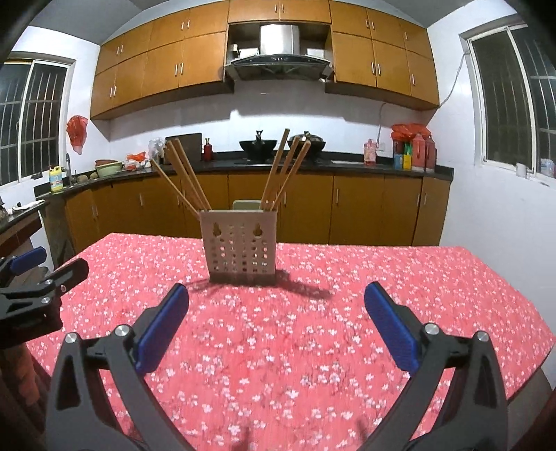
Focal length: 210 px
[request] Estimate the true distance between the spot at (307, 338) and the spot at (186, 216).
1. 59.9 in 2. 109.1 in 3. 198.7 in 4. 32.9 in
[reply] 1
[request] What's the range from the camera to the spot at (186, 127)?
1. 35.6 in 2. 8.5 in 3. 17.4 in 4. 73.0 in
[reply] 4
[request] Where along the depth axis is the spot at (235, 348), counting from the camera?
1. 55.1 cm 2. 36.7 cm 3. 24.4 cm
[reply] 3
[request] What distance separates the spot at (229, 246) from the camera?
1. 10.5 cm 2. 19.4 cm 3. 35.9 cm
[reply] 3
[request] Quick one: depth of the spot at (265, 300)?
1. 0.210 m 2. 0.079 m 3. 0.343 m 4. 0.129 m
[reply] 3
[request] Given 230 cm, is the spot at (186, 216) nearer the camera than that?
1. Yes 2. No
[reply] 1
